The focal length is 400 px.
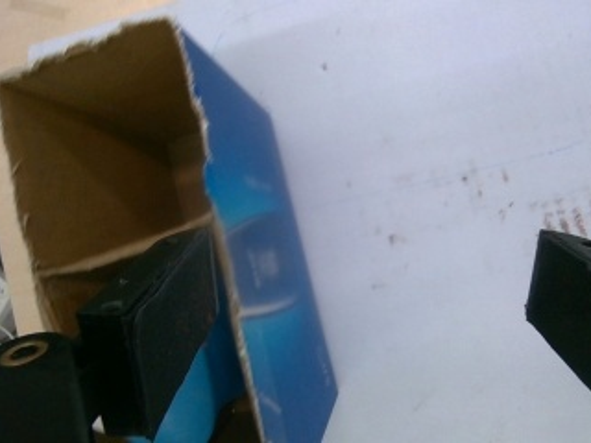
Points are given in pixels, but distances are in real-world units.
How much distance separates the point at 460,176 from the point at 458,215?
32 mm

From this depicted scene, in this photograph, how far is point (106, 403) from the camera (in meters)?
0.070

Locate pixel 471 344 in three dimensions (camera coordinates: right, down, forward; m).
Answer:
(0.145, 0.101, 0.316)

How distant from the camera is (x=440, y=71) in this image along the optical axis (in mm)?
318

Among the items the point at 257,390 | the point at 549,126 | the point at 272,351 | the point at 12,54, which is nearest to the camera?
the point at 257,390

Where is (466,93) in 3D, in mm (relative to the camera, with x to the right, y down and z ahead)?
(140, -105, 314)

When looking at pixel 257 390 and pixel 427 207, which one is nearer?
pixel 257 390

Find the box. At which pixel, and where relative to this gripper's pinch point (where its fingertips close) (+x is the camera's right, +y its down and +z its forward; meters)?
(263, 277), offset (-0.038, 0.025, 0.117)

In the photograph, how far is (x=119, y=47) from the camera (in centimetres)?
20.4

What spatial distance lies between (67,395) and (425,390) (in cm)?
32.6

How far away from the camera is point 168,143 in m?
0.357

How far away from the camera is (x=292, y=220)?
33.5 cm

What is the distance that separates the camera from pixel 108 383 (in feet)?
0.224

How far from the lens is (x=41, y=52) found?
16.03 inches

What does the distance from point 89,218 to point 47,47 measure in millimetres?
258

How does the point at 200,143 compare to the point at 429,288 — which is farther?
the point at 200,143

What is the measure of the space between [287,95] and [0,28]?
306 mm

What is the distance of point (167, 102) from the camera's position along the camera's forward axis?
0.920 ft
